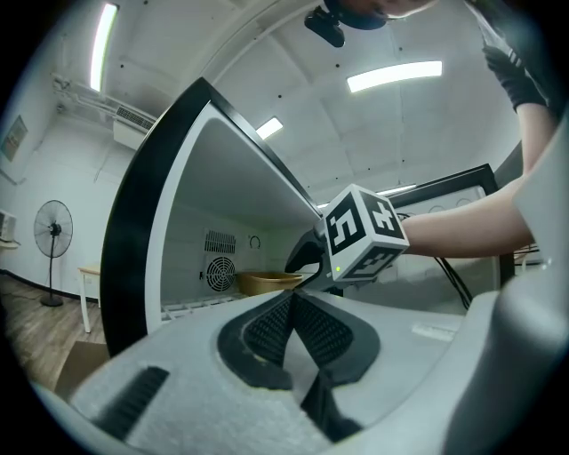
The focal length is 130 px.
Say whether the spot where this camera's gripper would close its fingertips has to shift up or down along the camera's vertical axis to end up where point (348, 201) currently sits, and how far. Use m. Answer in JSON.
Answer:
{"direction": "up", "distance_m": 0.078}

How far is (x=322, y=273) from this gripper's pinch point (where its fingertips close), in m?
0.085

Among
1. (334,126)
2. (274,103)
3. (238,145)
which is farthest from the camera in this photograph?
(334,126)

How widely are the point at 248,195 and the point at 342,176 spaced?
4.486 metres

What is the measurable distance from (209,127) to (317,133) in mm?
3207

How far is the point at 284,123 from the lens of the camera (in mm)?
2323

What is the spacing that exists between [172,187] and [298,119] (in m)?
3.001

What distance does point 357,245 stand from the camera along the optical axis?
0.349 feet

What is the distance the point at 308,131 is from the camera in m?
2.498

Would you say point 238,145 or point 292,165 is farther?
point 292,165

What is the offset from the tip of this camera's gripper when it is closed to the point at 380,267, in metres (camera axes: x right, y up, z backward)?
(0.091, 0.009, -0.014)

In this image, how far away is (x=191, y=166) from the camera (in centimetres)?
14.0

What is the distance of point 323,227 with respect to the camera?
16.9 centimetres

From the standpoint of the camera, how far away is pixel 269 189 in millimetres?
213

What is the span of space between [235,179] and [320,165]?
154.85 inches

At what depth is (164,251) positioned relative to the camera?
0.188 metres

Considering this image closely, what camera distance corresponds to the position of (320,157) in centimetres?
328.6

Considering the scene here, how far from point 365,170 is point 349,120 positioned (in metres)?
1.905

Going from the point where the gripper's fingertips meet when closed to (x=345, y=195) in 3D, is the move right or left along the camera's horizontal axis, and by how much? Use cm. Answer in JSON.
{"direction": "right", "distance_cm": 5.4}

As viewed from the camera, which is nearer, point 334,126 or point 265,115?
point 265,115

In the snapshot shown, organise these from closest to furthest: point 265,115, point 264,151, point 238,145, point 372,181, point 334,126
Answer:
point 238,145
point 264,151
point 265,115
point 334,126
point 372,181

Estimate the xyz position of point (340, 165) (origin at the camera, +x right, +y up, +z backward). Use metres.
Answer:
(1.526, 1.738, -3.531)

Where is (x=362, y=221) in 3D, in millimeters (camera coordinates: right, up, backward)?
(64, 4, -106)

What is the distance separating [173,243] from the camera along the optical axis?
20.8 cm

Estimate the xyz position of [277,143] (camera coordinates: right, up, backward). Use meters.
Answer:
(-0.215, 1.925, -2.837)

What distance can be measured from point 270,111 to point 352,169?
2.803m

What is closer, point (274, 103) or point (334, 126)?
point (274, 103)
